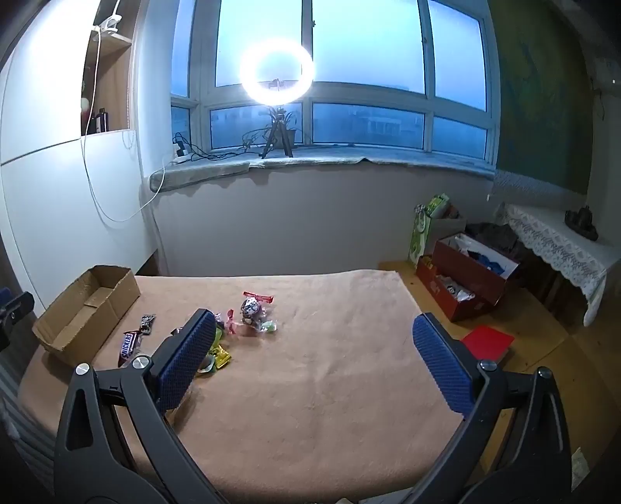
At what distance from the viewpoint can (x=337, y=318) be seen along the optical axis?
392 millimetres

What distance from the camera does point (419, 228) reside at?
906 millimetres

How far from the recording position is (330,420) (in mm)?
226

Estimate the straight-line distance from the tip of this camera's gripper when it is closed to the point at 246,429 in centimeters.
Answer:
21.2

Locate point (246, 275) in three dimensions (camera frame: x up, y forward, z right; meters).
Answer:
(-0.129, 0.979, -0.281)

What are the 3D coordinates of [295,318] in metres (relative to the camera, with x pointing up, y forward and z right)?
(-0.124, 0.393, -0.031)

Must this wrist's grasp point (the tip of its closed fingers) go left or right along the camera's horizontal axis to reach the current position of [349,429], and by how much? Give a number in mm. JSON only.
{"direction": "right", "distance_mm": 41}

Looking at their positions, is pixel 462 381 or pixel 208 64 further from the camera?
pixel 208 64

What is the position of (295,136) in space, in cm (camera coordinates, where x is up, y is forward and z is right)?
(69.8, 141.4, -11.0)

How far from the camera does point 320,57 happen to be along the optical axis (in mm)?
1237

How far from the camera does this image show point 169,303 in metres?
0.41

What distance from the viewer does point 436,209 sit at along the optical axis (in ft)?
2.75

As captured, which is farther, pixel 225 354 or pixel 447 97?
pixel 447 97

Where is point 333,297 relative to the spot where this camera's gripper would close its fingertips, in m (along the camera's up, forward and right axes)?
(-0.062, 0.312, 0.038)

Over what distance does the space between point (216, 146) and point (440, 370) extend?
1692 millimetres

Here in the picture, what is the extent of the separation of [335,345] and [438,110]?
1.82 metres

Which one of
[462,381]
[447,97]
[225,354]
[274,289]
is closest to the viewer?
[462,381]

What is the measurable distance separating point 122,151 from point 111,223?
10.37 inches

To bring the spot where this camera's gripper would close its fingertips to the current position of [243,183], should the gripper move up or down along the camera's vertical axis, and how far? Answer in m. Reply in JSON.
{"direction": "up", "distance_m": 0.260}

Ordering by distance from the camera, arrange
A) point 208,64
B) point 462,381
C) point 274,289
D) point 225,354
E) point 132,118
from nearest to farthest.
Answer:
point 462,381 < point 225,354 < point 274,289 < point 132,118 < point 208,64

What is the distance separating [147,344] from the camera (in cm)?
30.7

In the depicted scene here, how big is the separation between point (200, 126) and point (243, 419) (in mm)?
1630

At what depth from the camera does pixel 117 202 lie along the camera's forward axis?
23.83 inches

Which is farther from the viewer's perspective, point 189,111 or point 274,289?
point 189,111

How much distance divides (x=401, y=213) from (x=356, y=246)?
0.23m

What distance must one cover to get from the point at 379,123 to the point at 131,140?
147.8 centimetres

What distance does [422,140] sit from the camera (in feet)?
5.01
